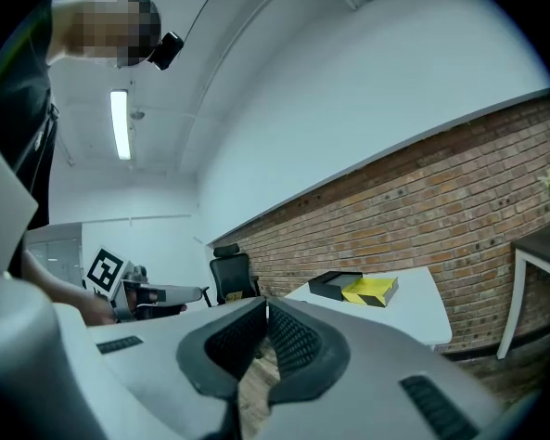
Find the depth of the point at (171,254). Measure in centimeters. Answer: It's 224.1 cm away.
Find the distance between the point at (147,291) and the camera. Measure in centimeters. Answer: It's 14.8 cm away.
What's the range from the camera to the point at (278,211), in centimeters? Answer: The point at (278,211) sits about 135.7 cm away.
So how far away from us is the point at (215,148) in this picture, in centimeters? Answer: It's roughly 212.5 cm from the lens.
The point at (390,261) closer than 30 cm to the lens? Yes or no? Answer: no
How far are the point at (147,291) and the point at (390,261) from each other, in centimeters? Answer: Somewhere around 104.5 cm.
